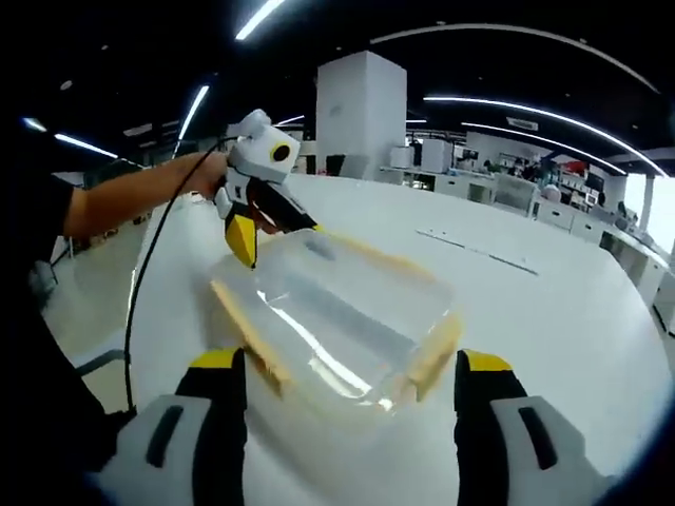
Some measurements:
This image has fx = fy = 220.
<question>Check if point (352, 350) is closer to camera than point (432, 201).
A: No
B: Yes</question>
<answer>B</answer>
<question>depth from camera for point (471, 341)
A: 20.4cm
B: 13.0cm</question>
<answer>A</answer>
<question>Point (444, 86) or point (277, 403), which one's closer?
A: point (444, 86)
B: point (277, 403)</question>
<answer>B</answer>
